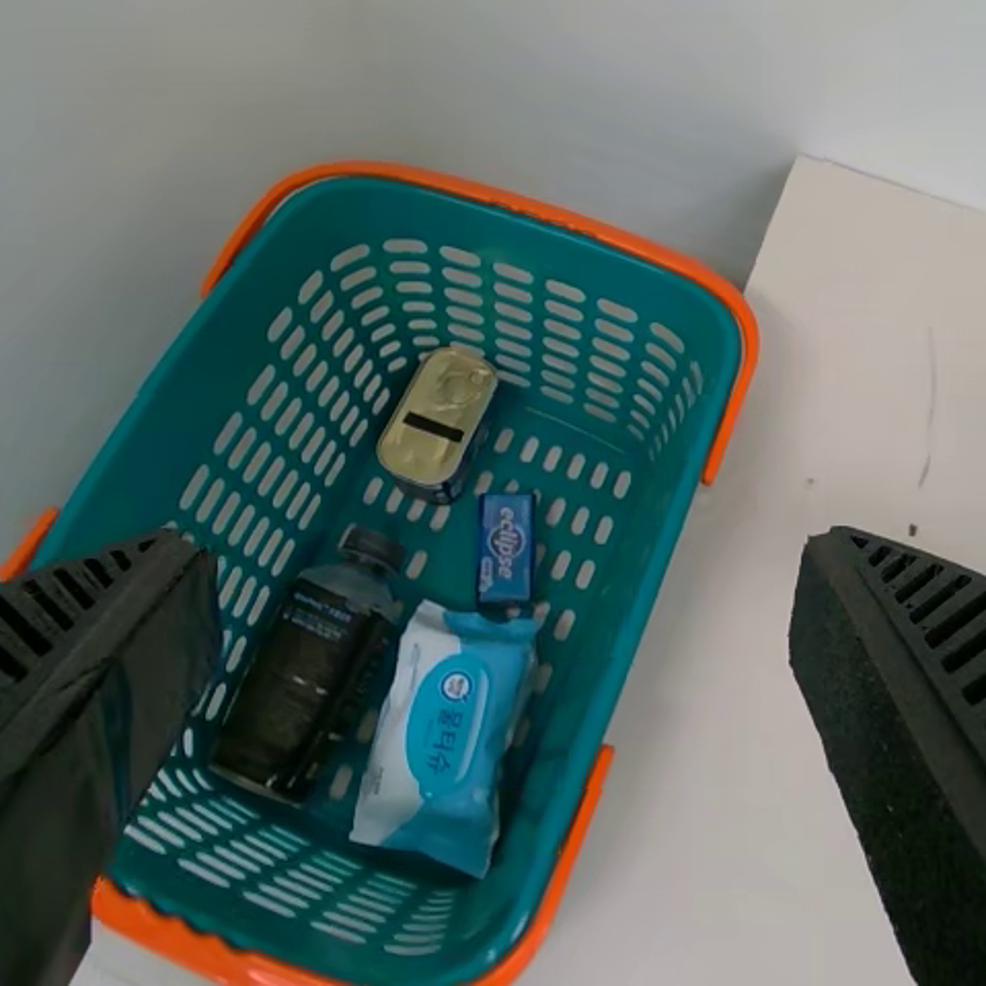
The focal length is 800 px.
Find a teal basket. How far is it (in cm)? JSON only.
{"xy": [633, 619], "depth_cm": 33.7}
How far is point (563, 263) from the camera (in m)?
0.457
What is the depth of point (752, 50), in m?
0.459
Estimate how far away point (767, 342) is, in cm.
46.0
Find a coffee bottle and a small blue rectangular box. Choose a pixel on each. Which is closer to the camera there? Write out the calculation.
Coffee bottle: pixel (305, 680), depth: about 45.7 cm
Small blue rectangular box: pixel (504, 547), depth: about 53.2 cm
Compare the depths: 45.7 < 53.2
Answer: coffee bottle
